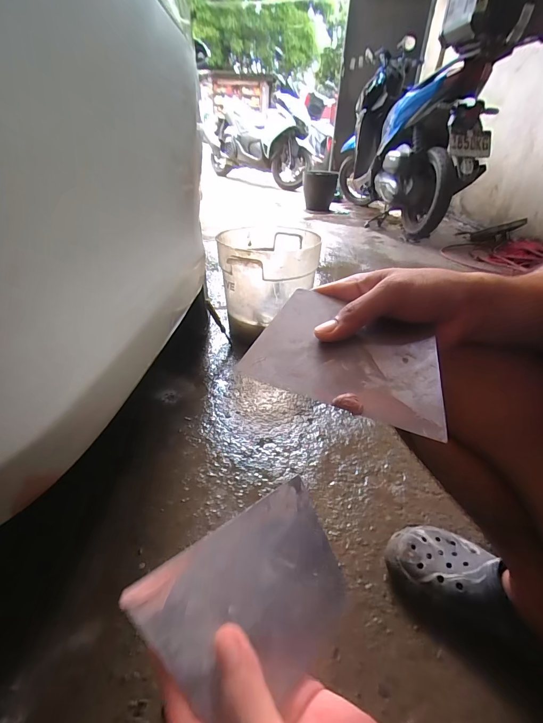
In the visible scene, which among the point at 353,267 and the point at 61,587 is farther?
the point at 353,267

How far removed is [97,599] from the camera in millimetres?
453

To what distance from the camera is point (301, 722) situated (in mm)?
189

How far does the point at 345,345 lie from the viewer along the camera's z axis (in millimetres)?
253

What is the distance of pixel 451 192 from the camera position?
6.029ft

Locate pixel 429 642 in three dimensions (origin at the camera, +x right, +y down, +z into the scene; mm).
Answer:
(207, 368, 434)

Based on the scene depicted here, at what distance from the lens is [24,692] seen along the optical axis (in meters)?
0.382

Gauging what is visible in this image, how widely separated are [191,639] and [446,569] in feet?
1.379

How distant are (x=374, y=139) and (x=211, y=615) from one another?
8.642 feet

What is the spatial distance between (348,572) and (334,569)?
1.009 ft

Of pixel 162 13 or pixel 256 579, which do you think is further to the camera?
pixel 162 13

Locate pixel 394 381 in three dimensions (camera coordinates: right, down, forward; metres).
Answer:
(0.087, 0.014, 0.236)

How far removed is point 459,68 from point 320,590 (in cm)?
195.4

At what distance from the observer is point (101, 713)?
0.370m

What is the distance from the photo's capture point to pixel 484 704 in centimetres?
38.5

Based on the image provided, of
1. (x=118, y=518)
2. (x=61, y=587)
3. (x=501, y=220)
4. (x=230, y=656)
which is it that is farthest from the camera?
(x=501, y=220)

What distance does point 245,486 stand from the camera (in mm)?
619

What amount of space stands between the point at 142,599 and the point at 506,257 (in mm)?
2024

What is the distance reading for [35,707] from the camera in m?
0.374

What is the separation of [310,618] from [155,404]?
653 mm

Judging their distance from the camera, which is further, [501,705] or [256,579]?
[501,705]

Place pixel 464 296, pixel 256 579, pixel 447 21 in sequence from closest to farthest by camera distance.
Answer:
pixel 256 579 < pixel 464 296 < pixel 447 21

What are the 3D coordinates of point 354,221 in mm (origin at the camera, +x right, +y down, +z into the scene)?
(613, -1032, 2446)
